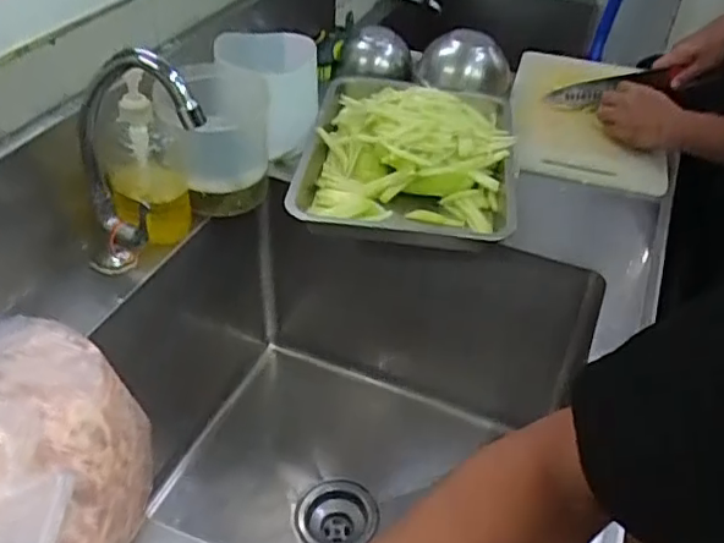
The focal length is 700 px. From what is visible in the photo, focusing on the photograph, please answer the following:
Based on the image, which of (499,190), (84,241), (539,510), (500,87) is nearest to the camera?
(539,510)

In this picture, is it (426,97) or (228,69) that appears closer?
(228,69)

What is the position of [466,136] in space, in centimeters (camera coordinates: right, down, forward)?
(14.4, -18.6, 95.8)

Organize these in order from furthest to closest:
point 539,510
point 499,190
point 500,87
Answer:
point 500,87, point 499,190, point 539,510

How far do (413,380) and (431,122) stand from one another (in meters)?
0.418

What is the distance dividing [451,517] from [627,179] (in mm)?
767

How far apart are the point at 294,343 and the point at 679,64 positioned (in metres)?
0.788

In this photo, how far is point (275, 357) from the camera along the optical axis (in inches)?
45.92

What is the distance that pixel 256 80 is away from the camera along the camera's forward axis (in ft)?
3.093

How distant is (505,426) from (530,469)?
72.9cm

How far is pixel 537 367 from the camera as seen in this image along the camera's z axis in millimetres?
986

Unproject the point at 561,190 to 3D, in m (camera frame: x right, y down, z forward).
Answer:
(0.288, -0.117, 0.999)

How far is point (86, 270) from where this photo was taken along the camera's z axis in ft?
2.811

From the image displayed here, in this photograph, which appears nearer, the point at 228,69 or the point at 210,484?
the point at 228,69

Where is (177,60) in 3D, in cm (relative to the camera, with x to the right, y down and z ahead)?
(-24.3, -27.9, 93.9)

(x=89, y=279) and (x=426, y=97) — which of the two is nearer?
(x=89, y=279)

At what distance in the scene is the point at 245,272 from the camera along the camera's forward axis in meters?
1.157

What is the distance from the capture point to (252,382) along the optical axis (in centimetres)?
116.6

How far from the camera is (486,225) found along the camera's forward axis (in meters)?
0.947

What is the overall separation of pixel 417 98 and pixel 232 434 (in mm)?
607

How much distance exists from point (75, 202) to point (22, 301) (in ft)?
0.489

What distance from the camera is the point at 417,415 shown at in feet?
3.706

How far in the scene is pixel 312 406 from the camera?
1.158 meters
